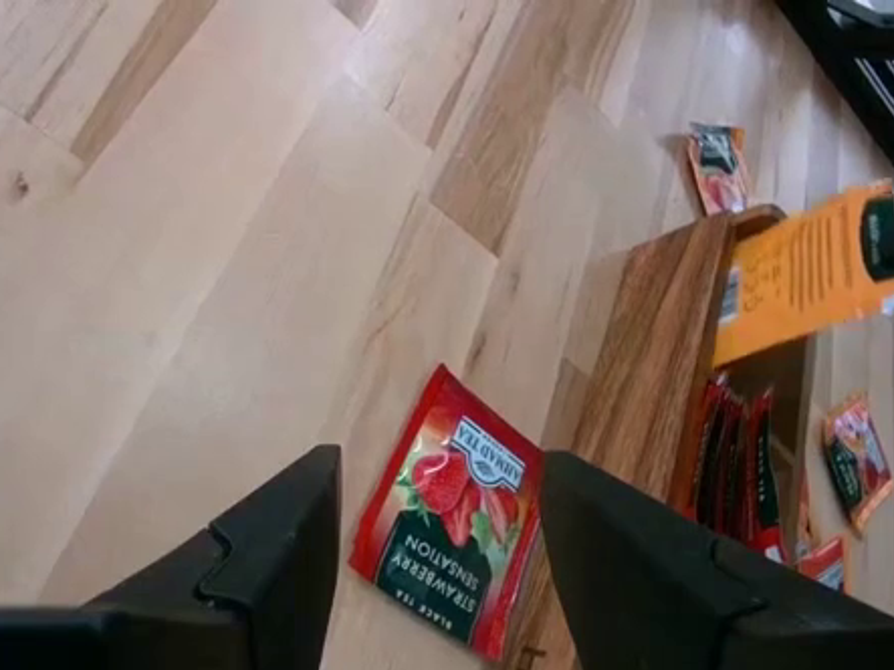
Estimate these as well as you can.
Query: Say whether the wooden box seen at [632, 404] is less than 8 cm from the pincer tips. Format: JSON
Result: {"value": false}
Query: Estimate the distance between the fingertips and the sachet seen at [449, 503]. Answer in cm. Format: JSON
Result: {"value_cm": 11}
